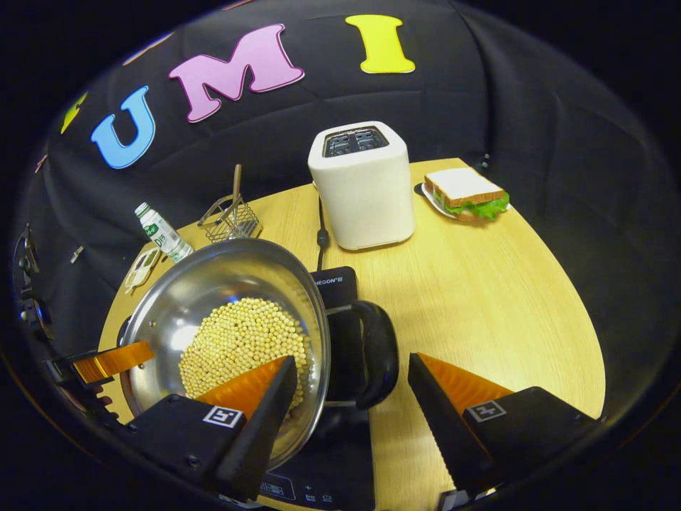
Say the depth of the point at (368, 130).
The range from the camera to the point at (368, 130) is 32.6 centimetres.
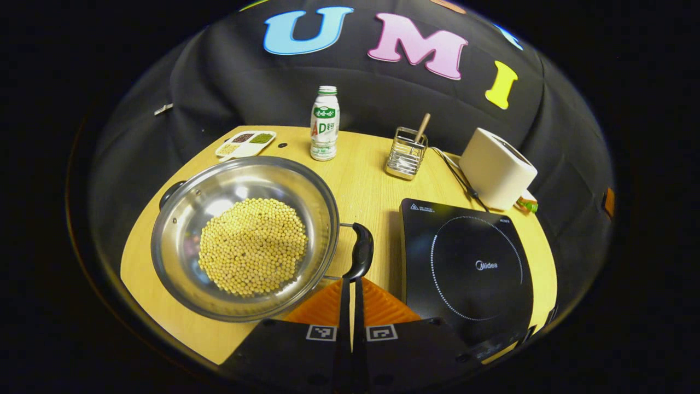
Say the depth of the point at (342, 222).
The range from the camera to the point at (342, 222) is 28.3 centimetres.
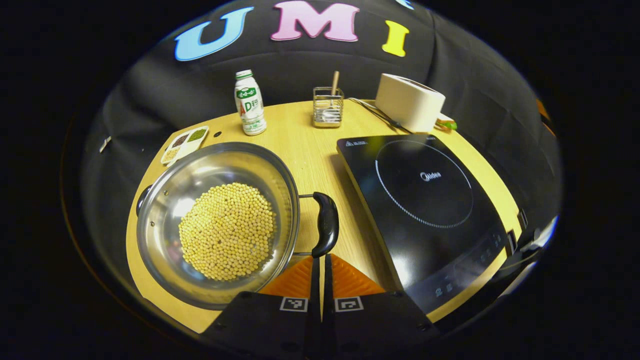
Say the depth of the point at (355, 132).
The range from the camera to the point at (355, 132) is 38.9 centimetres.
